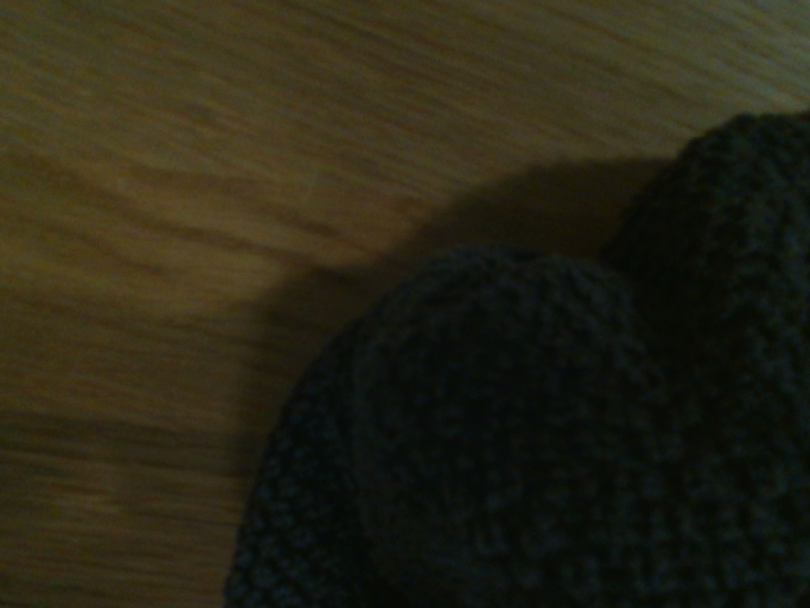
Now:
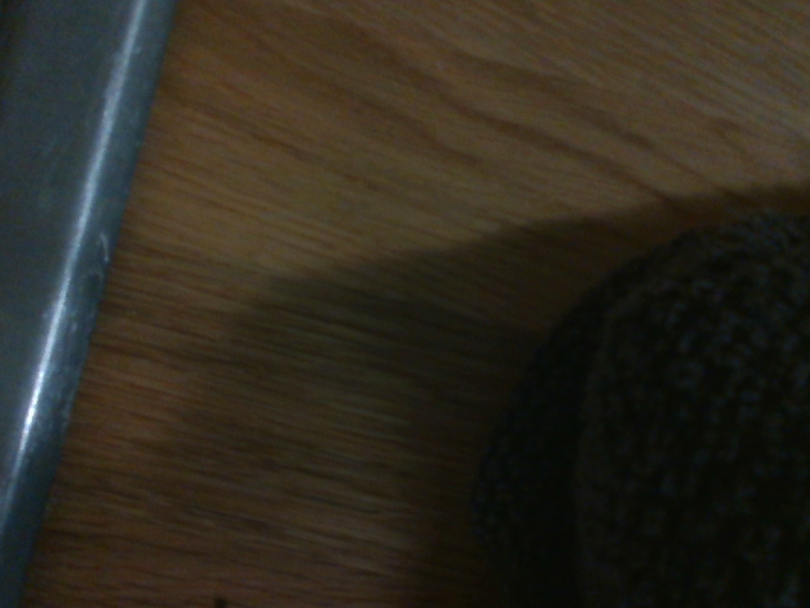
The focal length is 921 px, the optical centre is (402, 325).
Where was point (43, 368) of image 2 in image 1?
out of view
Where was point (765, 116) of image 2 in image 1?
[450, 188]
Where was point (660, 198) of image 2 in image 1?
[347, 284]
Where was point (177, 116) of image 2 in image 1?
out of view
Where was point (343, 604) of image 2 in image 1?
out of view
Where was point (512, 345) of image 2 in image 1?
[205, 451]
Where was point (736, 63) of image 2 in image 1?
[416, 139]
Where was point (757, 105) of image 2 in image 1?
[441, 178]
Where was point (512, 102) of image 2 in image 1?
[192, 209]
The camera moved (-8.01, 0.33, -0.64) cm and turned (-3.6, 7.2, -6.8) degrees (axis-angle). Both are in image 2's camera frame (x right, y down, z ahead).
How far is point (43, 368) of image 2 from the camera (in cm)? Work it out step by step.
In image 1: out of view, so can't triangulate
Depth by eye ≈ 15.4 cm
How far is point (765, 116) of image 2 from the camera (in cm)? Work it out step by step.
In image 1: (450, 188)
Lens distortion: small
Corrected for the turn = (450, 188) rotated by (3.6, -7.2, 6.8) degrees = (354, 128)
Parallax in x = 354 - 765 = -411 px
Pixels from centre = 354 - 402 = -48 px
Depth = (focal length · move right - pixels from centre · move ahead) / parallax = (921 · (-8.01) - (-48) · (-0.64)) / (-411) = (-7377.21 - 30.72) / (-411) = -7407.93 / (-411) = 18.0 cm
